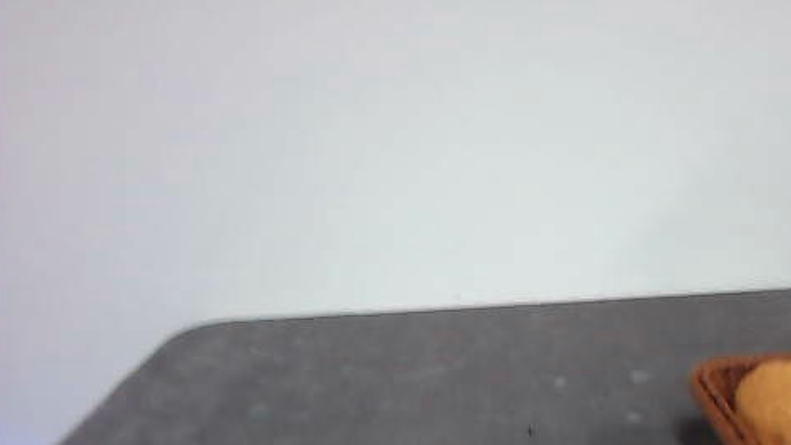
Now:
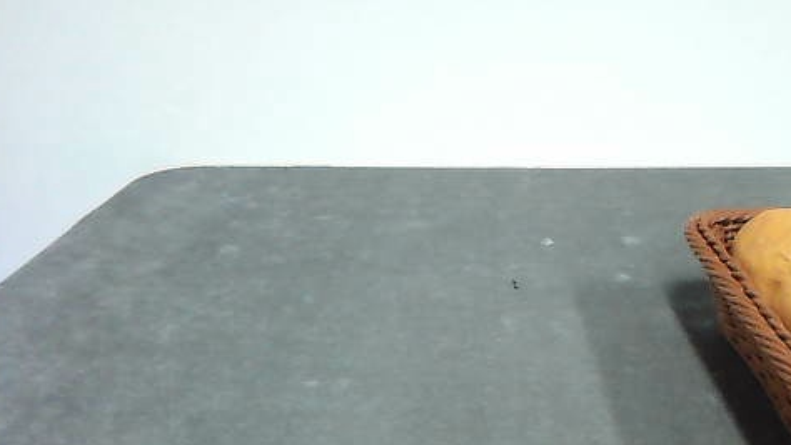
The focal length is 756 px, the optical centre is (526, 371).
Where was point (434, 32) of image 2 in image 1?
[445, 190]
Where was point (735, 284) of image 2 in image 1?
[738, 443]
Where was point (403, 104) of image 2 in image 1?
[418, 254]
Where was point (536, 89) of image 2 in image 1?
[542, 233]
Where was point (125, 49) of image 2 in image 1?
[161, 220]
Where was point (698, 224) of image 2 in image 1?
[700, 375]
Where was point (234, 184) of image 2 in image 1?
[262, 336]
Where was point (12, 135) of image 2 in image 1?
[54, 302]
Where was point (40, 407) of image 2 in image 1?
out of view
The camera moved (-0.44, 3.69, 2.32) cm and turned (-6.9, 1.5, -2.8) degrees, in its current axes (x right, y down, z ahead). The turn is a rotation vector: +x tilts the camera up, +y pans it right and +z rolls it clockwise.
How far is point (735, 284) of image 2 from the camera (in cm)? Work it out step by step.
In image 1: (738, 443)
Lens distortion: small
With the camera's turn undone = (738, 443) rotated by (6.9, -1.5, 2.8) degrees = (714, 361)
Disparity in y = 361 - 284 = 77 px
Pixels from centre = 361 - 371 = -10 px
Depth = (focal length * move down - pixels from centre * move ahead) / disparity = (756 * 3.69 - (-10) * 2.32) / 77 = (2789.64 - (-23.2)) / 77 = 2812.84 / 77 = 36.5 cm
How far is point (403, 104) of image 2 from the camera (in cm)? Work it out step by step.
In image 1: (418, 254)
Lens distortion: small
With the camera's turn undone = (418, 254) rotated by (6.9, -1.5, 2.8) degrees = (403, 152)
Disparity in y = 152 - 104 = 48 px
Pixels from centre = 152 - 371 = -219 px
Depth = (focal length * move down - pixels from centre * move ahead) / disparity = (756 * 3.69 - (-219) * 2.32) / 48 = (2789.64 - (-508.08)) / 48 = 3297.72 / 48 = 68.7 cm
